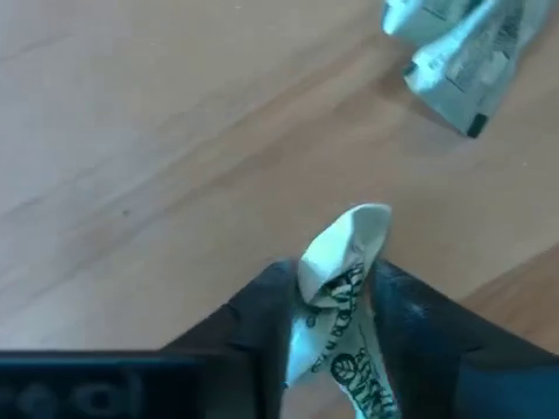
How far from the camera would you say the spot at (531, 339) is? Use a full sentence.
=> The depth at the spot at (531, 339) is 0.117 m.
Measure the straight-line distance from the spot at (531, 339) to the spot at (462, 215). Use a full sentence.
=> The 3D distance between the spot at (531, 339) and the spot at (462, 215) comes to 0.050 m.
What depth would a depth sensor at the camera report for the spot at (27, 133)? Use a full sentence.
=> Looking through the camera, the spot at (27, 133) is about 0.099 m away.
